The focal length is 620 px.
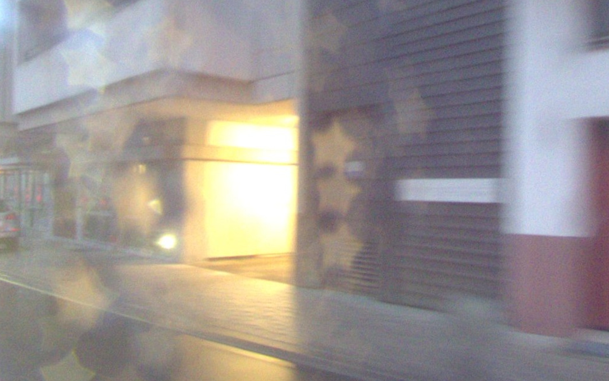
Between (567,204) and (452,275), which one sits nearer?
(567,204)

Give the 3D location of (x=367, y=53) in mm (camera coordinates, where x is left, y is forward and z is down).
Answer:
(-918, 8776, -1914)

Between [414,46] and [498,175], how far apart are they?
2.18 m

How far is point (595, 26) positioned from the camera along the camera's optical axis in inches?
230

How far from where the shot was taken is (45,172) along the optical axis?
2171cm

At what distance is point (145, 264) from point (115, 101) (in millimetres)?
3714

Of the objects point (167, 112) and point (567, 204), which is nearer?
point (567, 204)

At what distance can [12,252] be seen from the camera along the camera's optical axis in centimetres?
1805

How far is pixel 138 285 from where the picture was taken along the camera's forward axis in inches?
437

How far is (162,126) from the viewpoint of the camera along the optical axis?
1473 cm

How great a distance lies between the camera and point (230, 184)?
14141mm

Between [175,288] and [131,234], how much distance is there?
326 centimetres

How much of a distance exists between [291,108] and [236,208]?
11.5 feet

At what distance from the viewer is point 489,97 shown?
22.9 ft

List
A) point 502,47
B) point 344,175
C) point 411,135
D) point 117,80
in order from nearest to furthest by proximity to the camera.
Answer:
1. point 502,47
2. point 411,135
3. point 344,175
4. point 117,80

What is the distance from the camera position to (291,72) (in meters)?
10.4

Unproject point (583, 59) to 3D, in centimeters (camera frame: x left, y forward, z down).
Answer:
(-281, 593, -128)

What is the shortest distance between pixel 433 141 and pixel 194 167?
7174 millimetres

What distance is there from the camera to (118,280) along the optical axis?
38.5 ft

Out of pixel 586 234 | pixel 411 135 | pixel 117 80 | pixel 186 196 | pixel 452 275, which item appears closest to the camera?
pixel 586 234

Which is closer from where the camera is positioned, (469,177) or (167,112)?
(469,177)

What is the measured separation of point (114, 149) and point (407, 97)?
10.1 m

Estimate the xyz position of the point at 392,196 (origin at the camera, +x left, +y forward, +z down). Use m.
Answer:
(-1.20, 8.27, 0.08)
